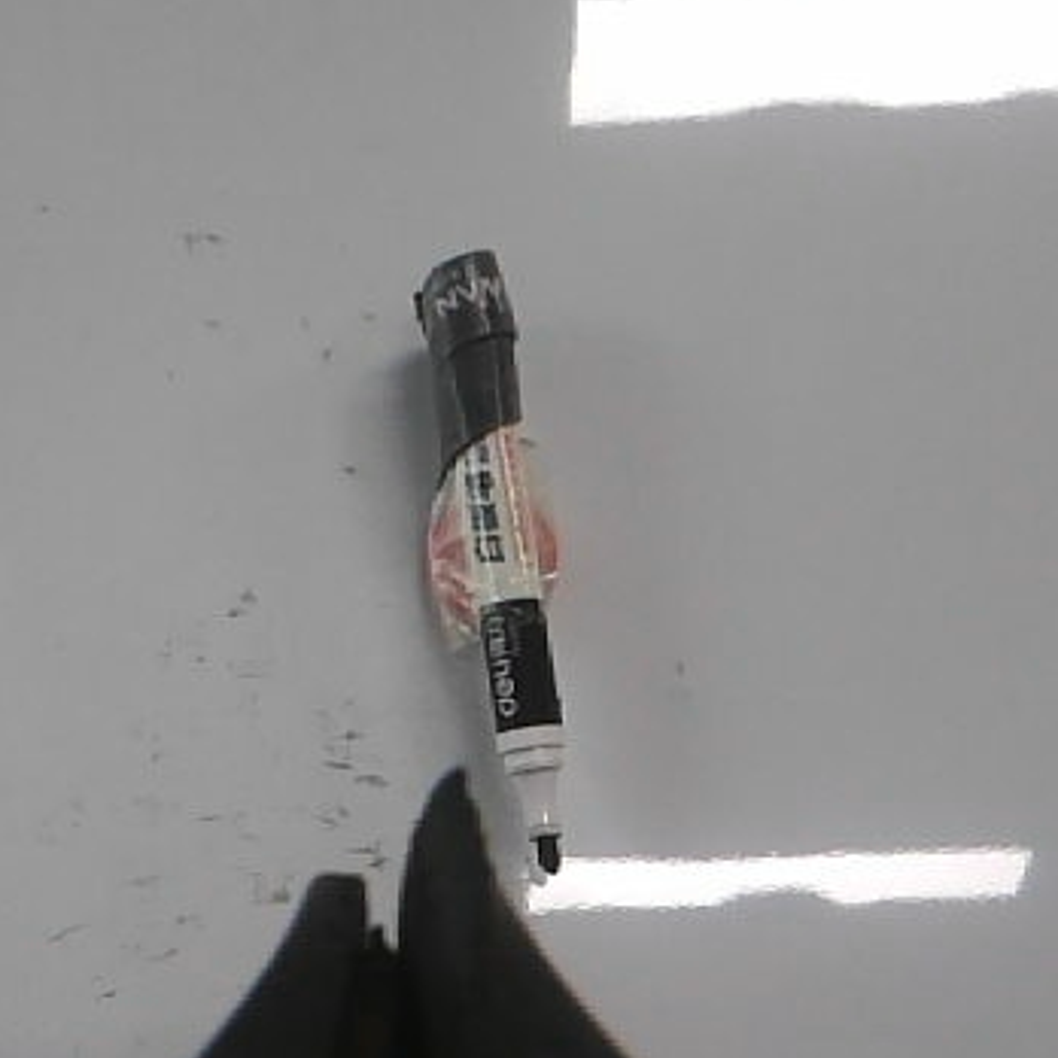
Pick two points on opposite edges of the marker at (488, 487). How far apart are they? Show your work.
Physical size ≈ 11.3 cm
Edges: (478, 253), (501, 763)
Size in the image = √((501 - 478)² + (763 - 253)²) = 511 px
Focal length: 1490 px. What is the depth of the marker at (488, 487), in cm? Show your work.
Depth = focal length × physical size / size in the image = 1490 × 11.3 / 511 = 32.9 cm
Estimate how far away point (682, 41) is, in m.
0.37
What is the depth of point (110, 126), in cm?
37.2
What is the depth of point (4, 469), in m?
0.35
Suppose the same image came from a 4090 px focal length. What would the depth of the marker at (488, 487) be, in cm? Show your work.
Depth = focal length × physical size / size in the image = 4090 × 11.3 / 511 = 90.4 cm
